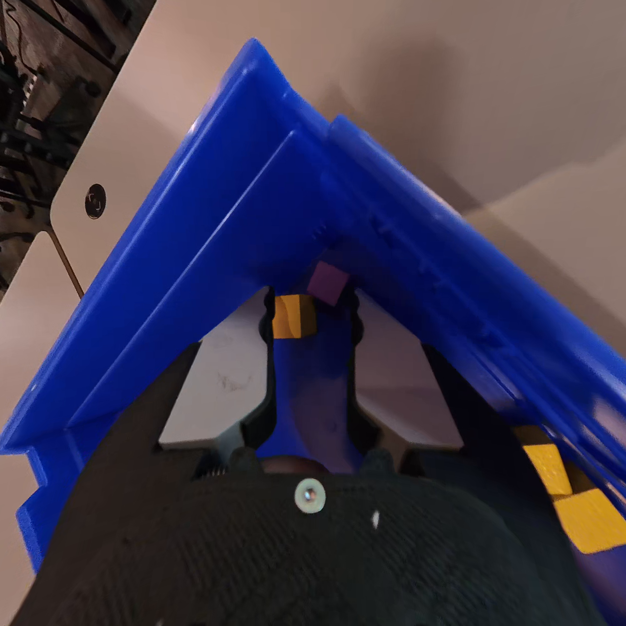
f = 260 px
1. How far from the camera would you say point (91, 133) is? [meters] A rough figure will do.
0.27 m from the camera.
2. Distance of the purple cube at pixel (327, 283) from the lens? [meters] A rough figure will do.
Approximately 0.15 m.
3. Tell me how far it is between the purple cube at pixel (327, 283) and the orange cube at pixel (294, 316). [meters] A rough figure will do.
Around 0.03 m.
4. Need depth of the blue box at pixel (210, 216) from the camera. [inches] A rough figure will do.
Roughly 4 in from the viewpoint.
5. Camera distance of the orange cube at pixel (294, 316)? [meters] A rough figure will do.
It's 0.15 m away.
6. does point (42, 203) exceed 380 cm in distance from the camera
No
